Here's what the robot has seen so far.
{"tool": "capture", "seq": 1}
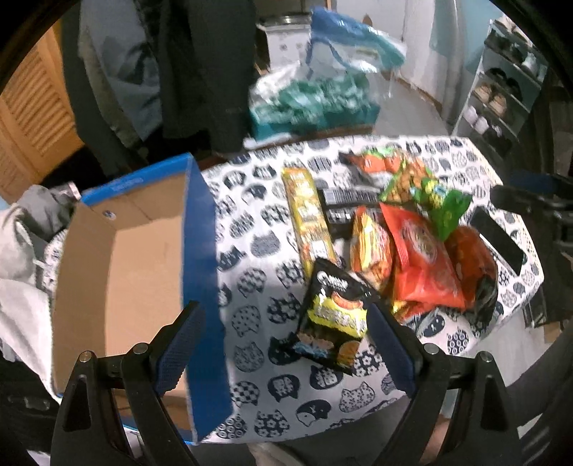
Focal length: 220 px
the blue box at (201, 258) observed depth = 0.232 m
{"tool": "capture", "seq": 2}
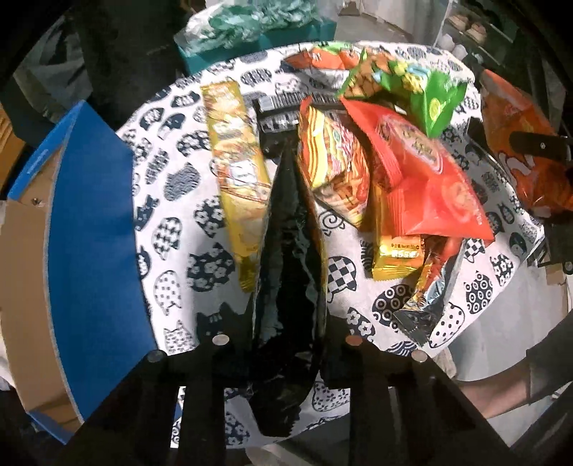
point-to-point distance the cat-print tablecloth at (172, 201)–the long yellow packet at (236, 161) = 0.074 m
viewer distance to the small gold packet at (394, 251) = 0.148 m
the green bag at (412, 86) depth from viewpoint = 0.129 m
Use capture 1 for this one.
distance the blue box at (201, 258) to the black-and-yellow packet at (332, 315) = 0.153 m
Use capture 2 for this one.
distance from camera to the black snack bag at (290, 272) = 0.081 m
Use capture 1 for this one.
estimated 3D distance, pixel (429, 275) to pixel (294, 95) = 0.428 m
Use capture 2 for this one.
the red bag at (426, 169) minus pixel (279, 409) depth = 0.043 m
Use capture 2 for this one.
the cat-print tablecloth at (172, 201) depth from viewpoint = 0.183 m
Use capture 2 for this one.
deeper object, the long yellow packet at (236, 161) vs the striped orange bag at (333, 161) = The long yellow packet
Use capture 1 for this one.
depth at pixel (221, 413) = 0.168 m
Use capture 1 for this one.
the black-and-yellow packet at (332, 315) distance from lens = 0.205 m
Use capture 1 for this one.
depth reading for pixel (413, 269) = 0.208 m
